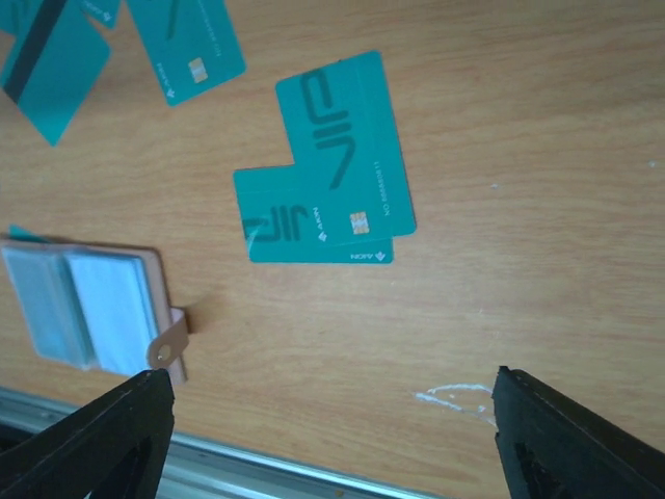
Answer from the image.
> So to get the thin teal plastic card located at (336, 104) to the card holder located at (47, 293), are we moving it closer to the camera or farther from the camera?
farther
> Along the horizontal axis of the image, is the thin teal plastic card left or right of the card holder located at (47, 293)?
right
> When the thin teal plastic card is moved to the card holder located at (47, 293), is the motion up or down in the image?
down
